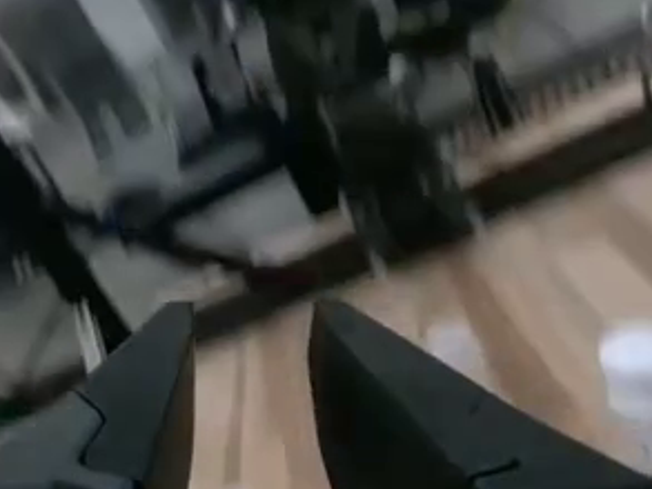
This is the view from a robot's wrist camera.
The spot at (x=495, y=218) is less than 15 inches from camera, true? Write 1 for yes and 0 for no. Answer: 0
Tell me the distance between the camera and the spot at (x=179, y=318). Answer in inches. Answer: It's roughly 3.8 inches from the lens.
the depth at the spot at (x=619, y=132)? Answer in inches. Answer: The spot at (x=619, y=132) sits about 32.4 inches away.
Which sits closer to the camera, the spot at (x=103, y=90) or the spot at (x=70, y=370), in this frame? Answer: I'd say the spot at (x=70, y=370).
